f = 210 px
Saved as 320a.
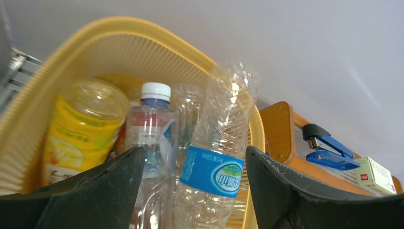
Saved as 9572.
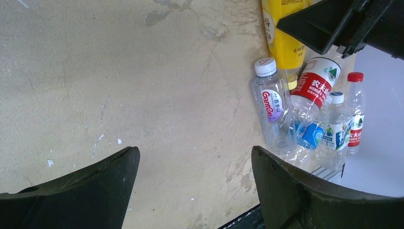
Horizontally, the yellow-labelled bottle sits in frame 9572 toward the right.
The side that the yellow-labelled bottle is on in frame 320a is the left.
